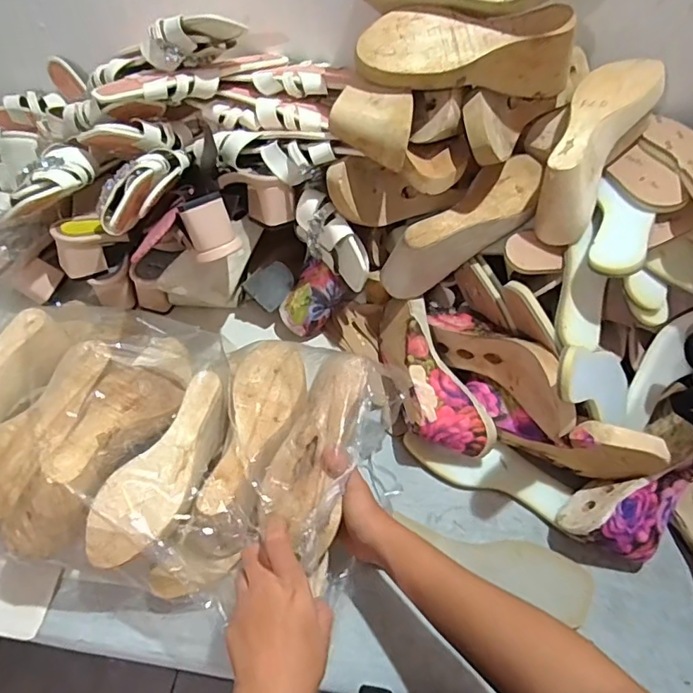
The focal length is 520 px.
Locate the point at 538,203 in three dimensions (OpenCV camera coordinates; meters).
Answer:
(0.216, -0.161, 0.592)

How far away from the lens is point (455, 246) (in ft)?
2.004

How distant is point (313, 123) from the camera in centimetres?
63.5

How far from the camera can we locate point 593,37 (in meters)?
0.639

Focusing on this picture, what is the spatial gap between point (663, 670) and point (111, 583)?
55.9 cm

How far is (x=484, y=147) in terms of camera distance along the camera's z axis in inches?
21.01

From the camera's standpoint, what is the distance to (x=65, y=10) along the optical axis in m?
0.711

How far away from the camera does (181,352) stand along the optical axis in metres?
0.645

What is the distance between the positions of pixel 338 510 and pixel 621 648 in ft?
1.069

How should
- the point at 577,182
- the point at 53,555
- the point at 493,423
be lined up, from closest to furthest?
the point at 53,555, the point at 577,182, the point at 493,423

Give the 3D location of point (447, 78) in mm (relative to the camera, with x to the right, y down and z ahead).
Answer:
(100, -265, 520)

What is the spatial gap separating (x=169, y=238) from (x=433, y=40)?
1.260ft

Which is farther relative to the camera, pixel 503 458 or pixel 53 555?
pixel 503 458

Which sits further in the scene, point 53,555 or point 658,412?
point 658,412

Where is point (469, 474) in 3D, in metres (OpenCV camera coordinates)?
(0.144, 0.150, 0.611)

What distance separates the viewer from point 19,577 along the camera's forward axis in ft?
1.703

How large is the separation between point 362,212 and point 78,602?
51.1cm

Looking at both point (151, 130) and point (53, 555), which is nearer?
point (53, 555)

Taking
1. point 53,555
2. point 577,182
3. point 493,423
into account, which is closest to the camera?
point 53,555

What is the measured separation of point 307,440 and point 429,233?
265 millimetres

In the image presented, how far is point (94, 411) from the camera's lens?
49.7 centimetres

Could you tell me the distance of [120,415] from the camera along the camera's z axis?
507 millimetres

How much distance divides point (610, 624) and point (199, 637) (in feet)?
1.365
